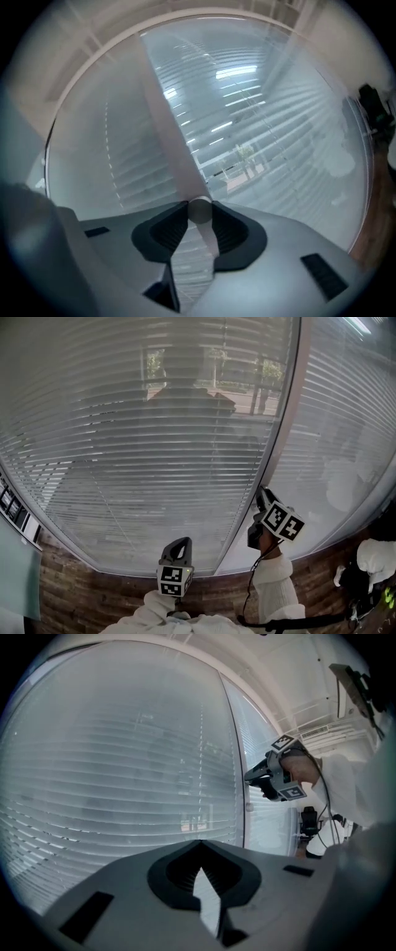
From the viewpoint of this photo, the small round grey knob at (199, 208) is 101 mm away.
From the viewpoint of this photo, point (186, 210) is 99 mm away.
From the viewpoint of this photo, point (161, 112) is 131 mm away.
